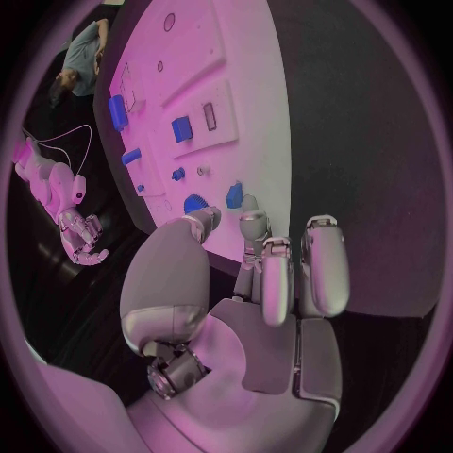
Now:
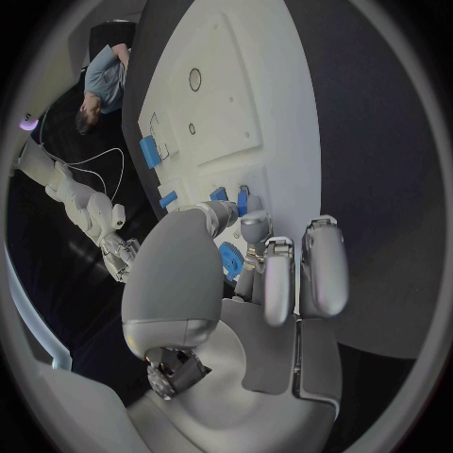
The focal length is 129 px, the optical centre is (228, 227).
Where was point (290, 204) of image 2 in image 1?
[257, 113]
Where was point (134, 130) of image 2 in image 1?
[105, 100]
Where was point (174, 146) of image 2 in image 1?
[141, 94]
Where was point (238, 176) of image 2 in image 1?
[201, 96]
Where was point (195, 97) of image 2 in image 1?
[167, 36]
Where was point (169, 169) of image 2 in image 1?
[135, 126]
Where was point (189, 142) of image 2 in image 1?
[156, 81]
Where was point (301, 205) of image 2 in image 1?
[269, 111]
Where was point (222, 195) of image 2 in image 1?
[184, 122]
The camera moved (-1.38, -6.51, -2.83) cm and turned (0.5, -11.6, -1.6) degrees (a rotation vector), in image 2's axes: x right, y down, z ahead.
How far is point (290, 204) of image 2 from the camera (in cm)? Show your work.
Same point in image 1: (257, 113)
Lens distortion: too large to triangulate
Depth ≈ 12.3 cm
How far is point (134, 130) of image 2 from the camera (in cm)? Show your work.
Same point in image 1: (105, 100)
Lens distortion: too large to triangulate
Depth ≈ 30.2 cm
